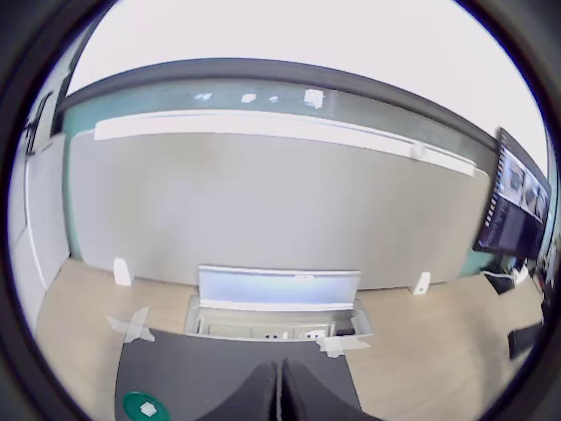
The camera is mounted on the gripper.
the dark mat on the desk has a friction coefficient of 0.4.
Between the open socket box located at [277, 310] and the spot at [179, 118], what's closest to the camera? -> the spot at [179, 118]
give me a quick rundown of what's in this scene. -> it's a light wooden desk with a dark mat taped onto it and a grey partition behind. a round green item with a small white piece on it sits on the mat, and an open socket box is set into the desk. there's a screen off to the right, and dark gripper fingers poke in at the bottom.
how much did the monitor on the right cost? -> i can't tell the monitor's price from a photo.
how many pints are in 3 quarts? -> 6 pints
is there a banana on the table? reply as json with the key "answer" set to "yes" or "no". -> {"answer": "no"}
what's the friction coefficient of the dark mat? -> it's 0.4
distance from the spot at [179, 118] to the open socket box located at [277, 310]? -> 40.1 cm
